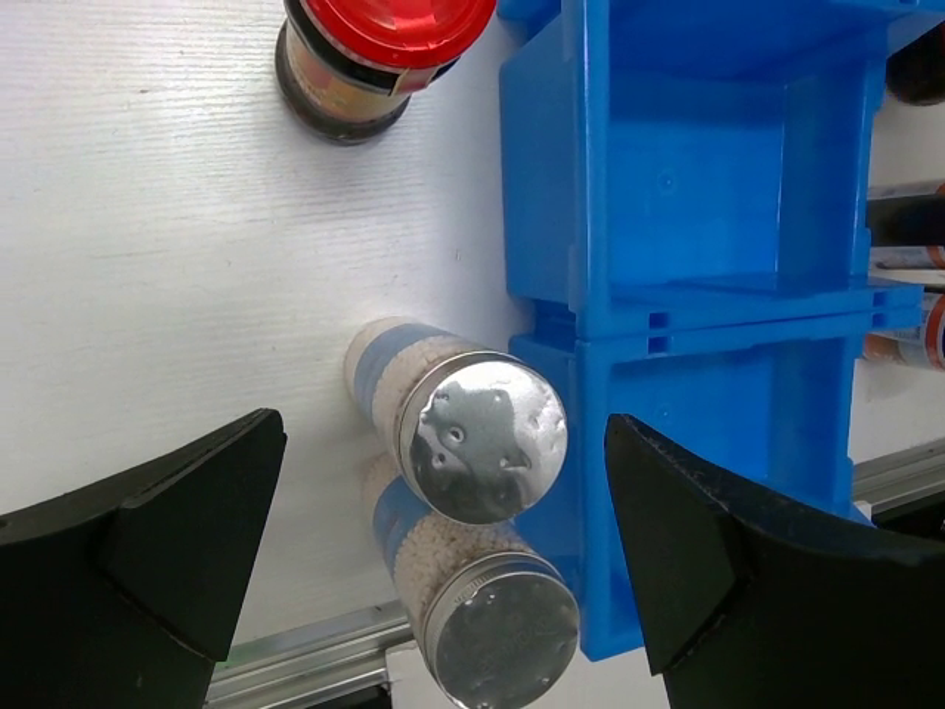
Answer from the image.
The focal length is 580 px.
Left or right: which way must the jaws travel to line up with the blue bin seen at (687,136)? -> For the blue bin seen at (687,136), it's right.
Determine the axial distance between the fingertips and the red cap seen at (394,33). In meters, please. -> About 0.103m along the axis.
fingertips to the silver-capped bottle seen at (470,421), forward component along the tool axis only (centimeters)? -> 2.2cm ahead.
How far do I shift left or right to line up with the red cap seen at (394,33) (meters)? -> It's 0.015m left.
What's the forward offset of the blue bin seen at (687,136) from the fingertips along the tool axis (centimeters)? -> The blue bin seen at (687,136): 25.9cm.
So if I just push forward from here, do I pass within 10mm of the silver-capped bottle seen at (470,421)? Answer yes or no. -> No.
